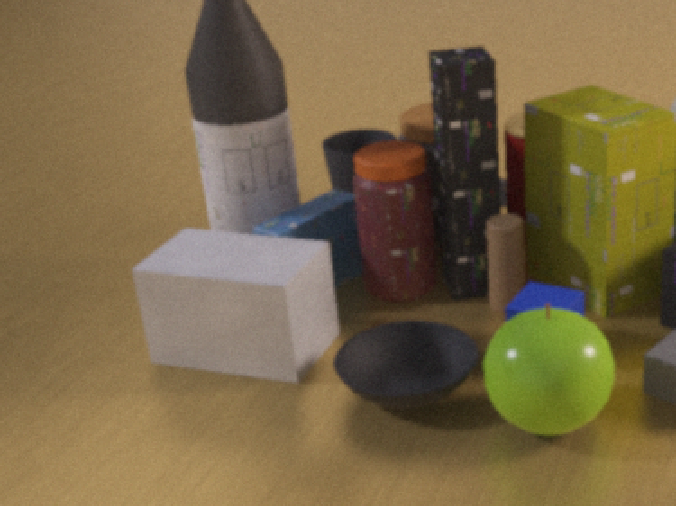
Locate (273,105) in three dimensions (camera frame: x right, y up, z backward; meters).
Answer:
(-0.049, 0.115, -0.852)

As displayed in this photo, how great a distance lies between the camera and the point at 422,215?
2.775ft

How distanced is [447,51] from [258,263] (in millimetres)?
216

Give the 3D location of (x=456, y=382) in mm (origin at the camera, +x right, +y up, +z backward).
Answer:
(79, -86, -713)

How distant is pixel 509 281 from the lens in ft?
2.714

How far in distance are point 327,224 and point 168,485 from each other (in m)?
0.273

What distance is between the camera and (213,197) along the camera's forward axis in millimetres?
884

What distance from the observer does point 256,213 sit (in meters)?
0.877

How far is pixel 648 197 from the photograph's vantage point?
0.794 m

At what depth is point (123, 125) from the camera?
1.366 metres

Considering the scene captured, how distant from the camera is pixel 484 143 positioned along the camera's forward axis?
0.814 meters

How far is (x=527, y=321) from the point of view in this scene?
0.674 meters

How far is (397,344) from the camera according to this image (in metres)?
0.789

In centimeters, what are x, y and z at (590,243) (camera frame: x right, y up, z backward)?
(19.2, 0.7, -80.7)
